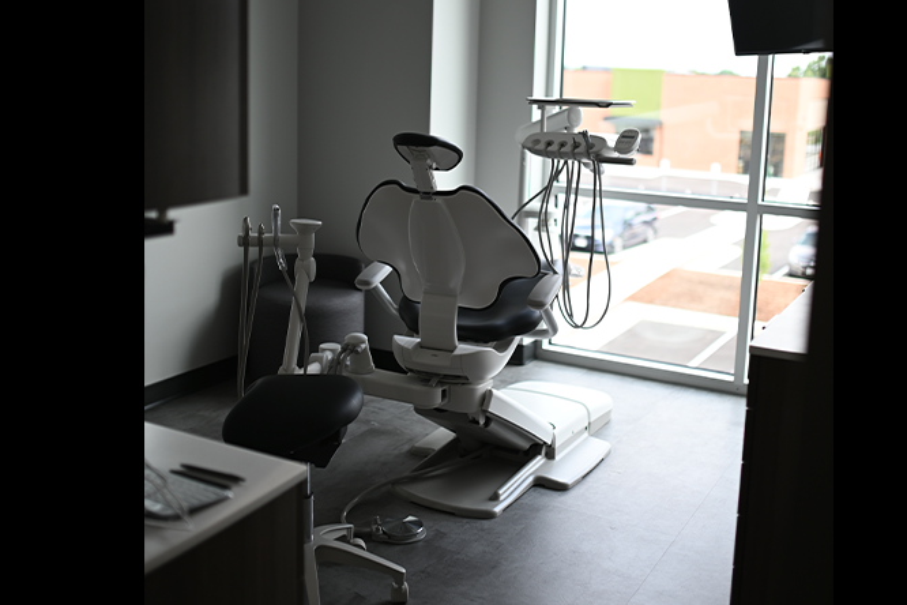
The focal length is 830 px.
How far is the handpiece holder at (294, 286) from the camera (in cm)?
212.5
